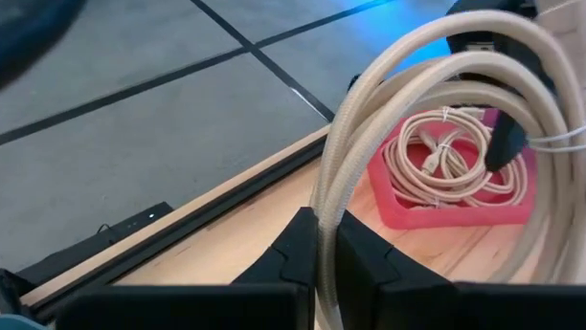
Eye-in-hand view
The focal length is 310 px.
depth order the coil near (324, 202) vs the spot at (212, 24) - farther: The spot at (212, 24).
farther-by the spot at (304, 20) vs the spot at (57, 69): 0.62 meters.
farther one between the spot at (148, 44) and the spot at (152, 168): The spot at (148, 44).
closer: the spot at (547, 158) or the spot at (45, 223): The spot at (547, 158).
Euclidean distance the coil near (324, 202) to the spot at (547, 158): 0.10 meters.
